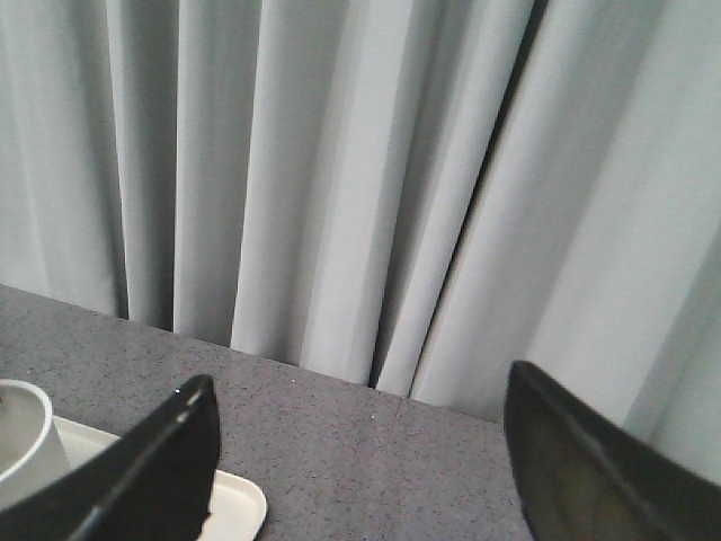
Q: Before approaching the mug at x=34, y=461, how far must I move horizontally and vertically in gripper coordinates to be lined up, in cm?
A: left: 20.1 cm, then down: 16.5 cm
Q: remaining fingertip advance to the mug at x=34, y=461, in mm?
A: about 176 mm
